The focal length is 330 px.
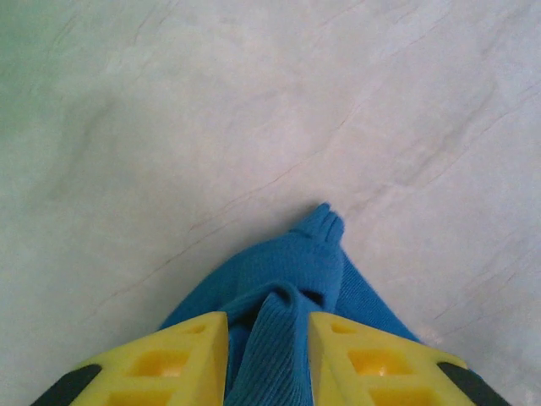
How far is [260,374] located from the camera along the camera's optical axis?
100mm

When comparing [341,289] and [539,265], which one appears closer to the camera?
[341,289]

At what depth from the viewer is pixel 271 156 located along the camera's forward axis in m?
0.148

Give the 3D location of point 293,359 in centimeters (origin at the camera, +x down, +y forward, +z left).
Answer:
(4.8, 10.2, -0.9)

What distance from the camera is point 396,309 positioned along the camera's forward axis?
206 mm

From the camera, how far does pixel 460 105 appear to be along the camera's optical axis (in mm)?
192

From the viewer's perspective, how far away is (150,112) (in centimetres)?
12.3

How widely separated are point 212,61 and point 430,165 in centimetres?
13.7

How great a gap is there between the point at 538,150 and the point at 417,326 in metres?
0.154

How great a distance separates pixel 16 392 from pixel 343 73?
187 mm

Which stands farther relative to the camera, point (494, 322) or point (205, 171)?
point (494, 322)

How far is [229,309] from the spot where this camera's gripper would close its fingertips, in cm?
2.8

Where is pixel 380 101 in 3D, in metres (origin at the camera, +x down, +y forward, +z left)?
(-0.052, 0.167, -0.058)

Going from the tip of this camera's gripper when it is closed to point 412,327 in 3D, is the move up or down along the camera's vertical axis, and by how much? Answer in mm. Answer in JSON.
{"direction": "down", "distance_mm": 46}

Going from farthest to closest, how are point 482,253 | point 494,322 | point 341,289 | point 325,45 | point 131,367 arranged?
1. point 494,322
2. point 482,253
3. point 341,289
4. point 325,45
5. point 131,367

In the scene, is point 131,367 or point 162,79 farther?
point 162,79

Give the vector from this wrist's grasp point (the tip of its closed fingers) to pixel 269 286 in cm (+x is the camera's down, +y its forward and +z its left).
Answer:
(-0.6, 2.6, 0.0)

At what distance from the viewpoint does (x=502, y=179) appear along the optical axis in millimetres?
226

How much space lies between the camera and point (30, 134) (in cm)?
10.8

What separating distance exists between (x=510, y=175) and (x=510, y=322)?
12.9 centimetres

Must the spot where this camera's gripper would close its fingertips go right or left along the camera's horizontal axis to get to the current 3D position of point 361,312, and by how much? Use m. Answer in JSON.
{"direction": "right", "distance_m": 0.052}

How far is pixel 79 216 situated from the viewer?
0.393 ft

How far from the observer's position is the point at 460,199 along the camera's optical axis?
0.210m

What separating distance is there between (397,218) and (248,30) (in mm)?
127

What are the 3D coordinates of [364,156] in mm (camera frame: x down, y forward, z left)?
(-24, 170, -51)

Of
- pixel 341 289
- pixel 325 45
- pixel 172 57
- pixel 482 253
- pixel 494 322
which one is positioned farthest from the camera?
pixel 494 322

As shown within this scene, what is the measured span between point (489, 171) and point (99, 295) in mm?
237
